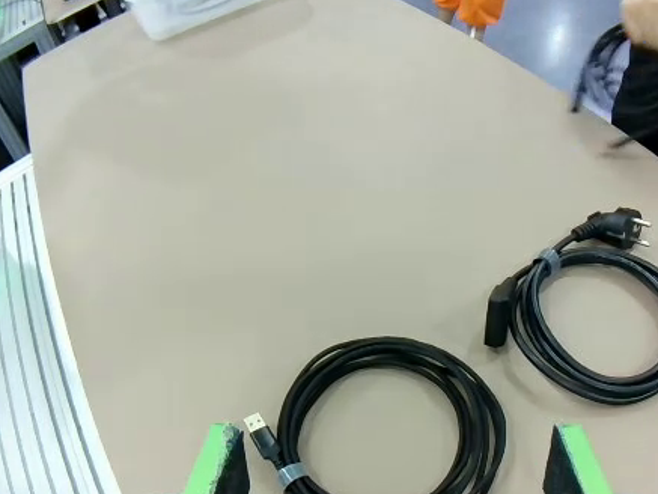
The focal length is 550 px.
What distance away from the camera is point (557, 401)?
1.179ft

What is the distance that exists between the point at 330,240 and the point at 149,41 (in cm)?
58.2

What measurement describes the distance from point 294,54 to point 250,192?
272 mm

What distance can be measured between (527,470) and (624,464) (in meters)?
0.071

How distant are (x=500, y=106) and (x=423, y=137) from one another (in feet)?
0.343

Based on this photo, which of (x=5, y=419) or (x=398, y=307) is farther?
(x=5, y=419)

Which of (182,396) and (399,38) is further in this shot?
(399,38)

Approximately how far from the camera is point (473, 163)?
53.0 centimetres

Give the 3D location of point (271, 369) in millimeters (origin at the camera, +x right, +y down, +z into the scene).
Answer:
(-45, 95, 416)

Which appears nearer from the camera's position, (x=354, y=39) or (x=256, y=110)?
(x=256, y=110)

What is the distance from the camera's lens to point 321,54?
2.351 feet

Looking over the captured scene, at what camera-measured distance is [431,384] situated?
0.387 meters

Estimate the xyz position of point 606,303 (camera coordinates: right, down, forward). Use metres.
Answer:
(0.225, 0.043, 0.404)

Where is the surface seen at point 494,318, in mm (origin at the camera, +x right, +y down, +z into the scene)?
(120, 51, 381)

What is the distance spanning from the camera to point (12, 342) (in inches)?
26.46

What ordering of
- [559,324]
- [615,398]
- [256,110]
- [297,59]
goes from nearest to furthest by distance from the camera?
[615,398] → [559,324] → [256,110] → [297,59]

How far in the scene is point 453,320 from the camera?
1.374 ft

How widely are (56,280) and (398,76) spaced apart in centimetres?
45.9

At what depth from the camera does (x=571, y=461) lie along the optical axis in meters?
0.117

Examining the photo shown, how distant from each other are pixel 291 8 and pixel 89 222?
488 millimetres

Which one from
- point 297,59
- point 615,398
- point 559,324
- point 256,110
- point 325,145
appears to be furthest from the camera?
point 297,59

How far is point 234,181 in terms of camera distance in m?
0.569

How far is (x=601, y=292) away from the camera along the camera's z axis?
0.411 m
